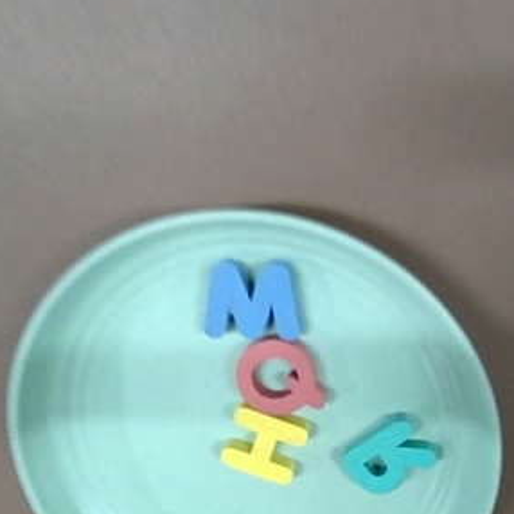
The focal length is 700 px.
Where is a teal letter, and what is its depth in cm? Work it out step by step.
Position in the image: (389, 457)
Opposite edges: (354, 479), (414, 439)
Size in the image = √((414 - 354)² + (479 - 439)²) = 72 px
True size ≈ 3.1 cm
Depth = focal length · true size / size in the image = 700 · 3.1 / 72 = 30.1 cm
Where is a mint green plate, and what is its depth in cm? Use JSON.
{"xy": [90, 493], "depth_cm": 31.2}
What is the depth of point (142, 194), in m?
0.274
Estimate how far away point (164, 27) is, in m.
0.251
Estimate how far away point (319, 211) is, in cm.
26.9
